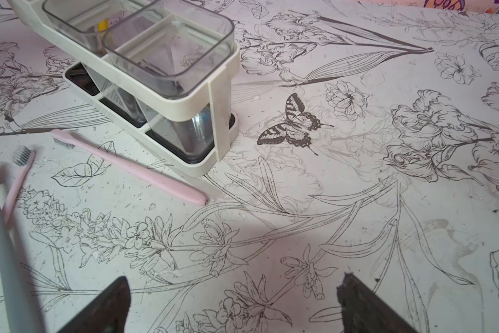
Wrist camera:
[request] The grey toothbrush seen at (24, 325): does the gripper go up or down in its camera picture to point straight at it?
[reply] Down.
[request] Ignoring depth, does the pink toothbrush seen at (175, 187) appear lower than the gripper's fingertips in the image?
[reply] No.
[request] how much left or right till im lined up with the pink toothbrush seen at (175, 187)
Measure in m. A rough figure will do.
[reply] 0.06 m to the left.
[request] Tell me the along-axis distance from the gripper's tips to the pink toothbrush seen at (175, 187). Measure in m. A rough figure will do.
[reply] Approx. 0.12 m.
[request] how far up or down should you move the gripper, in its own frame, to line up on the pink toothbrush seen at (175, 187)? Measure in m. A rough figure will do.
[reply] 0.03 m down.
